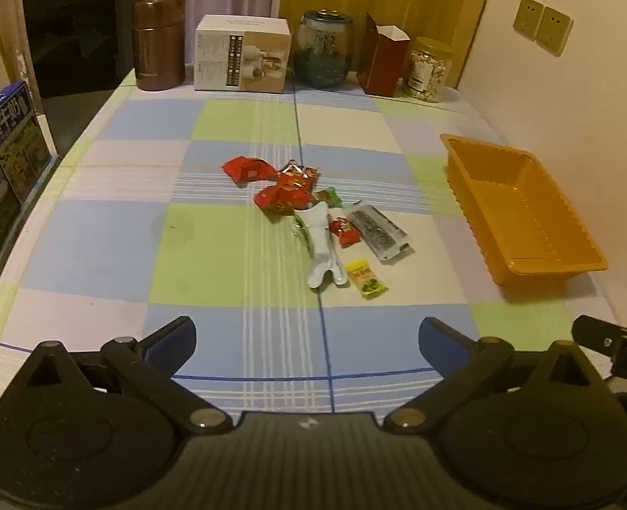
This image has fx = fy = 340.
| range to the point at column 369, row 216 | 41 centimetres |
| range to the point at column 437, row 417 | 6 centimetres |
| range to the point at column 390, row 205 | 47 centimetres |
| range to the point at column 157, row 380 | 7 centimetres |
| range to the point at column 540, row 19 | 46 centimetres |
